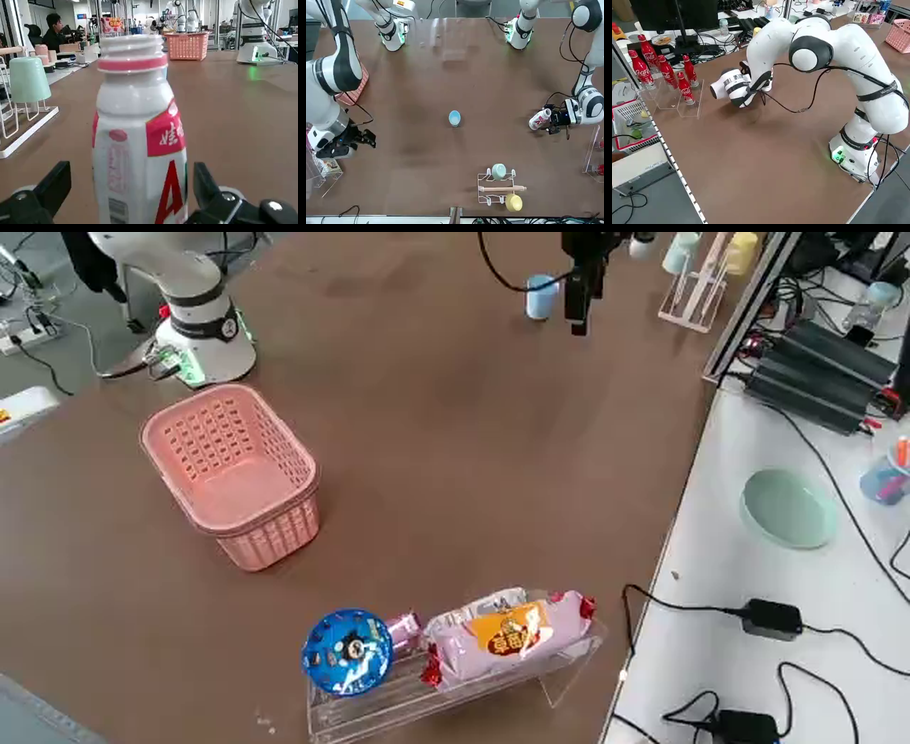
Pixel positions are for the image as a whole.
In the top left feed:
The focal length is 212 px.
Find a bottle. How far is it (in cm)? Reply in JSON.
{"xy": [139, 143], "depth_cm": 11.1}
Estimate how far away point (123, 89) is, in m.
0.110
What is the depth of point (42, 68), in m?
0.434
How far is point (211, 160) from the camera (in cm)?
33.0
